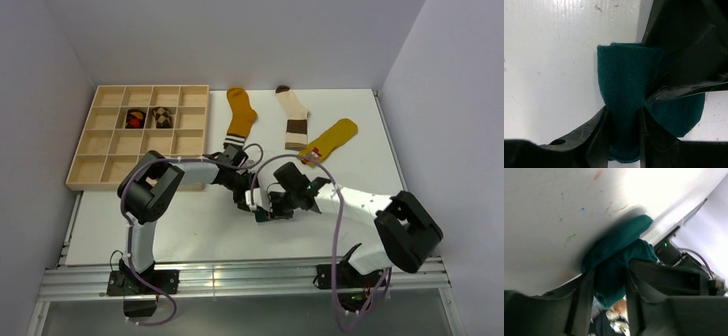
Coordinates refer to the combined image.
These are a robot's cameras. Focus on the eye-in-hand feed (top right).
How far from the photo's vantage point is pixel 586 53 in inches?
6.27

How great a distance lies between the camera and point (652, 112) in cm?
15.4

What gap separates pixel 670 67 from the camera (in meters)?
0.103

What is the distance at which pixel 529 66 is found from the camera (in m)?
0.161

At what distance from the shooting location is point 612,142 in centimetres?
13.5

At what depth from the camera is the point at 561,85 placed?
16.5 centimetres

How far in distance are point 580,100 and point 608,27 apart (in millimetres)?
68

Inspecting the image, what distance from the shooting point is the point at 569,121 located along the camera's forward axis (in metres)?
0.174

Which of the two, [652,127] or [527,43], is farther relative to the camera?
[527,43]

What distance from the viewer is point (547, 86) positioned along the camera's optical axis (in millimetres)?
165

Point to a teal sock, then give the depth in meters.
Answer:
(623, 68), 0.117 meters

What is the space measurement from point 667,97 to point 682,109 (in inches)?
1.95

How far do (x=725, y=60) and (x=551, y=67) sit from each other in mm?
135

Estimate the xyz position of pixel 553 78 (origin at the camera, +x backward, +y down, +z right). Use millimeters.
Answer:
(-164, -5, -53)

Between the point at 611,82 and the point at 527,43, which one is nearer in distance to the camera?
the point at 611,82

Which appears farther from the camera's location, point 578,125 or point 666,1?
point 578,125

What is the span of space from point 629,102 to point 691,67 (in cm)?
5.1

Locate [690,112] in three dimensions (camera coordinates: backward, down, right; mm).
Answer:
(-163, 26, 68)
